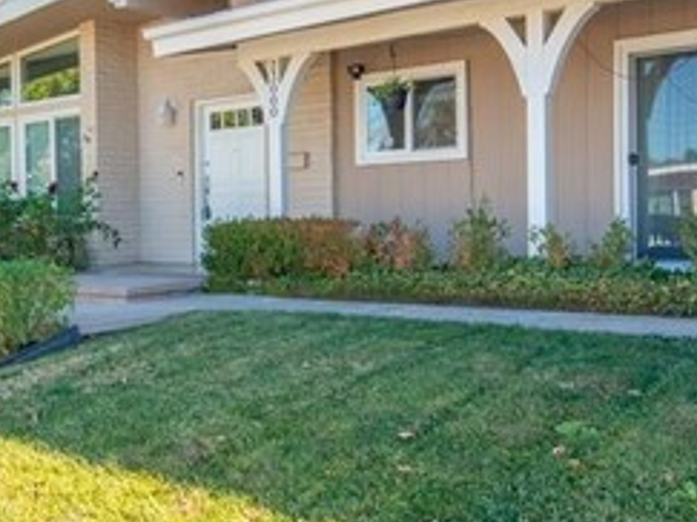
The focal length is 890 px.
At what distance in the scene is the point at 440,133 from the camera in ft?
33.3

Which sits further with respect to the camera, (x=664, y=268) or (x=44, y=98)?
(x=44, y=98)

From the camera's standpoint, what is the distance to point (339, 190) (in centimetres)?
1076

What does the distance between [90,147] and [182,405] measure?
8.23 m

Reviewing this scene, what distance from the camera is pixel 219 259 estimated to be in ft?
31.8

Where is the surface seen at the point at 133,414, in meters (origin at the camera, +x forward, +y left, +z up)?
(4.44, 1.10, -0.78)

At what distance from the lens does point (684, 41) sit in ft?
28.8

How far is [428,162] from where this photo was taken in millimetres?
10190

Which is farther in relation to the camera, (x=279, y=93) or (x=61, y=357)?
(x=279, y=93)

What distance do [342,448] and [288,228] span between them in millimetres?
5518

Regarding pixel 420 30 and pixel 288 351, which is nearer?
pixel 288 351

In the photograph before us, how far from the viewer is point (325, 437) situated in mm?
4106

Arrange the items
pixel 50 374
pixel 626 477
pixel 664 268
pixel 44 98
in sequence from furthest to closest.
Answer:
1. pixel 44 98
2. pixel 664 268
3. pixel 50 374
4. pixel 626 477

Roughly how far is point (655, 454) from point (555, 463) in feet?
1.31

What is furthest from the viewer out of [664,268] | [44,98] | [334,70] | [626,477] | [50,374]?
[44,98]

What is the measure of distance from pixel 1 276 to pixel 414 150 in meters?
5.41

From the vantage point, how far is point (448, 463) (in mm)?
3828

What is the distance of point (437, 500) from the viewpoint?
11.3 feet

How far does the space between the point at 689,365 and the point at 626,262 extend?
10.1 feet

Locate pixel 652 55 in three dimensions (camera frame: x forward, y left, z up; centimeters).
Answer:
(900, -267, 190)

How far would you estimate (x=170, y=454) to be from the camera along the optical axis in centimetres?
388

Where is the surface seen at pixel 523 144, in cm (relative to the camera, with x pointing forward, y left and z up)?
(962, -167, 119)

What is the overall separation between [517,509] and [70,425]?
2125mm
